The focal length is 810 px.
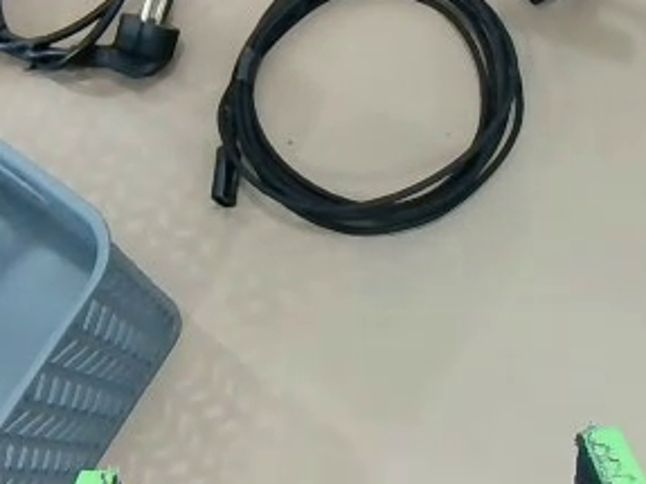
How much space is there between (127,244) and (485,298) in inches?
7.79

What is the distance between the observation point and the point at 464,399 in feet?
1.297

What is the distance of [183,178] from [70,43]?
12.8 cm

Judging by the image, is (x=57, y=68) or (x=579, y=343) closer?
(x=579, y=343)

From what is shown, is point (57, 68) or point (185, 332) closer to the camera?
point (185, 332)

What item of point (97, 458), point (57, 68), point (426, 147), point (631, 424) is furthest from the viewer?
point (57, 68)

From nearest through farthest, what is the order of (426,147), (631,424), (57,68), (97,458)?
(631,424)
(97,458)
(426,147)
(57,68)

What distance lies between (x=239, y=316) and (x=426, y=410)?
0.358 ft

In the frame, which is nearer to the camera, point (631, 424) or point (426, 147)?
point (631, 424)

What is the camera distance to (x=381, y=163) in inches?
17.25

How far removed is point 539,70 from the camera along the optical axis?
0.443 metres

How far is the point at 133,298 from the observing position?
1.139 ft

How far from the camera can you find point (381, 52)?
18.06 inches

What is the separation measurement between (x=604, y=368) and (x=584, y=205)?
8.7cm

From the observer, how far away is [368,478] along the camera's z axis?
39.0 centimetres

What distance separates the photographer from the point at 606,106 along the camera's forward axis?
1.415 feet

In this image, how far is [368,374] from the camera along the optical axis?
0.406 meters

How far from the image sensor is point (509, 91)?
0.423 m

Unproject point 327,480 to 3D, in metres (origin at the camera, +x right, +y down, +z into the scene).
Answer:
(0.001, 0.119, 0.393)

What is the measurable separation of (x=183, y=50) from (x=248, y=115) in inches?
2.86

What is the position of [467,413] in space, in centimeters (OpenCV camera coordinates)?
(7.1, 8.5, 39.3)

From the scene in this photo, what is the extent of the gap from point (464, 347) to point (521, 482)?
0.242 feet

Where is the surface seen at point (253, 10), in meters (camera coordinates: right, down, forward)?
(-0.043, -0.141, 0.480)
